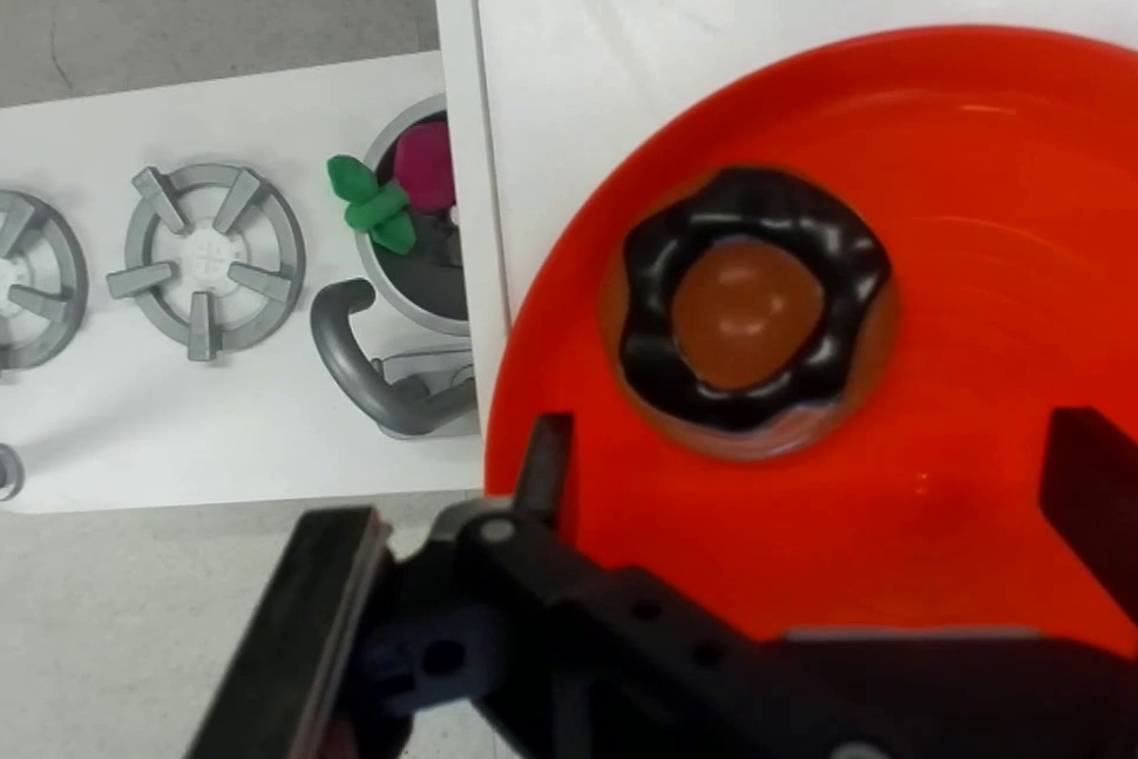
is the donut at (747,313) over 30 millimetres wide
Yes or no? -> Yes
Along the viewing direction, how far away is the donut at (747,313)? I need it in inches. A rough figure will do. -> 7
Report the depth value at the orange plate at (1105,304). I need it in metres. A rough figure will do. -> 0.18
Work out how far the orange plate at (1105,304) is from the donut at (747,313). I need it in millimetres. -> 76
